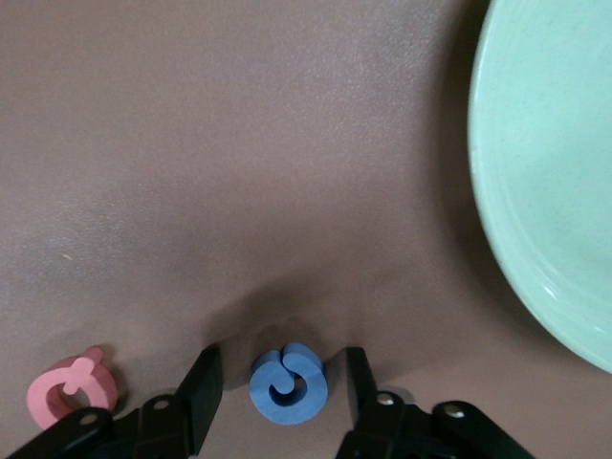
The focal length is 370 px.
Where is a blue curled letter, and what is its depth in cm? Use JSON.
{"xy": [288, 405], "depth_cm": 14.9}
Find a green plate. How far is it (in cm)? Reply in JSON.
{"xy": [540, 98], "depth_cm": 13.0}
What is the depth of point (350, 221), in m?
0.141
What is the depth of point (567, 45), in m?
0.127
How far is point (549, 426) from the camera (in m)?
0.159
